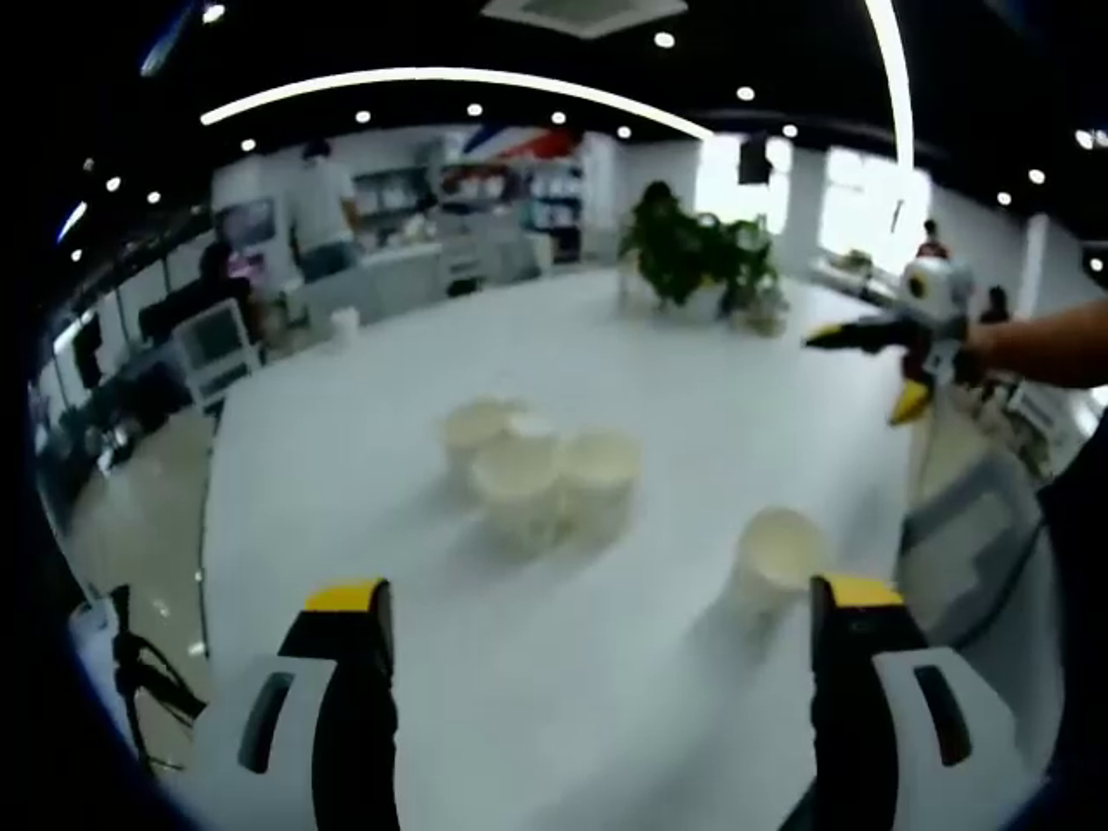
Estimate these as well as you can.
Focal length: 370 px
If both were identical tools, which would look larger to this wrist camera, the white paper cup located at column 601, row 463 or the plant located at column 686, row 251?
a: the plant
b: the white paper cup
b: the white paper cup
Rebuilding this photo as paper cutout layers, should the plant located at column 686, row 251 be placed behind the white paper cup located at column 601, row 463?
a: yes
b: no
a: yes
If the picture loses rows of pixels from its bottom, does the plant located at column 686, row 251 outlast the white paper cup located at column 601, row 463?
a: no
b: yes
b: yes
